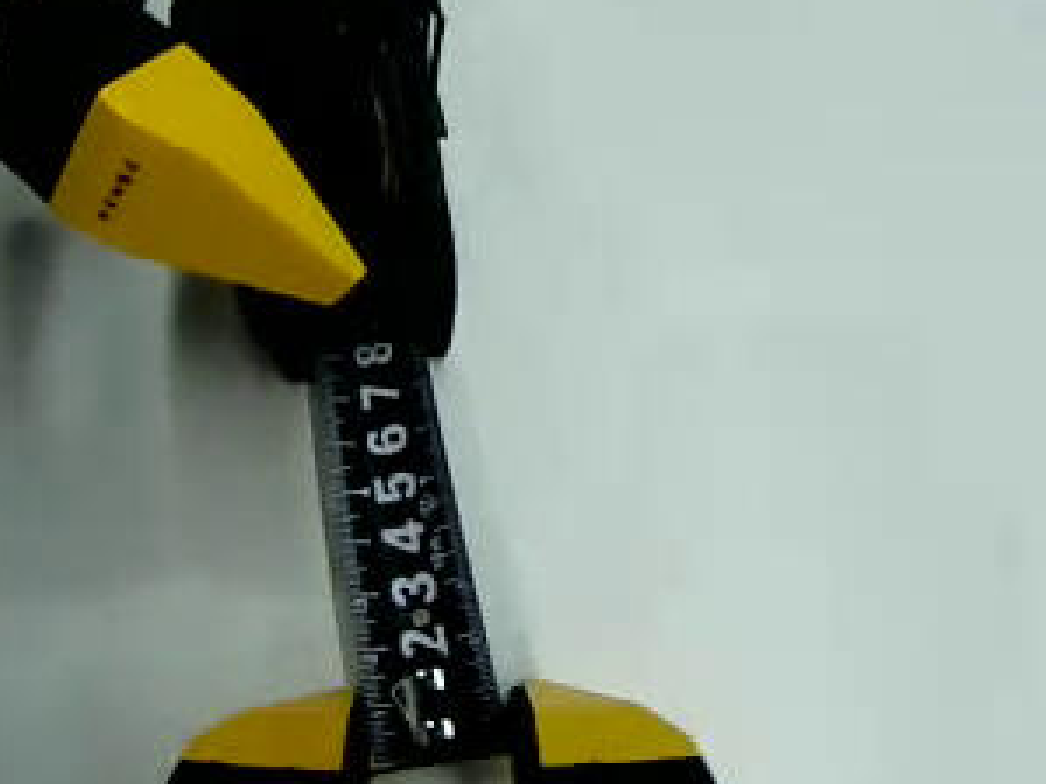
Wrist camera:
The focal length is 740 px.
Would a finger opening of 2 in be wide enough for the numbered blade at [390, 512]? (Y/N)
Y
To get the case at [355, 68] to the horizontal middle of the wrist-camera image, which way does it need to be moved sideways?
Right
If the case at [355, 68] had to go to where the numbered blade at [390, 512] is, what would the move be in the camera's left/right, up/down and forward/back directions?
0.2 in to the right, 3.0 in down, 0.7 in forward
